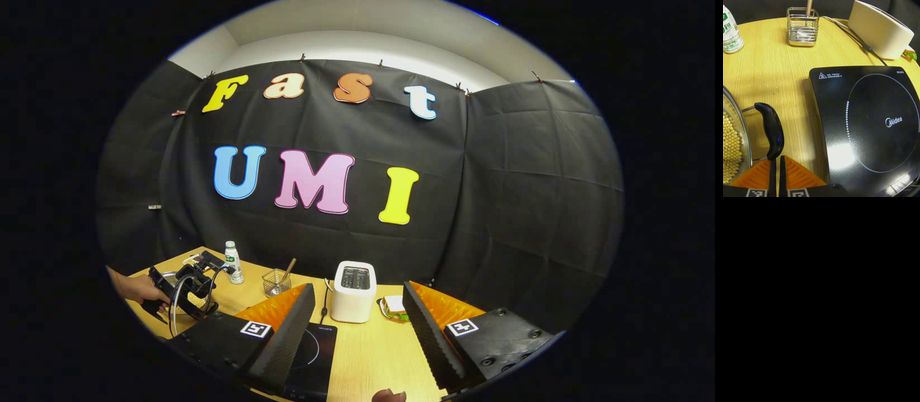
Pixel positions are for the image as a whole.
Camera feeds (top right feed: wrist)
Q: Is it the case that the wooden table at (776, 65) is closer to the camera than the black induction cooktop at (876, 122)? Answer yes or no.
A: No.
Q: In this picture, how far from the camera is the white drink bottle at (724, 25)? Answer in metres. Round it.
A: The depth is 0.17 m.
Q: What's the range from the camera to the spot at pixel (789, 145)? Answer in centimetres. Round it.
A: 19 cm, roughly.
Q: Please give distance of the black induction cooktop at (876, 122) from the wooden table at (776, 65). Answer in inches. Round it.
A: That's roughly 10 in.
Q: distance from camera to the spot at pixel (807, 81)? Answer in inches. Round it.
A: It's 10 in away.
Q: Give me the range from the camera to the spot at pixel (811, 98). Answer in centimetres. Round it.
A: Close to 24 cm.
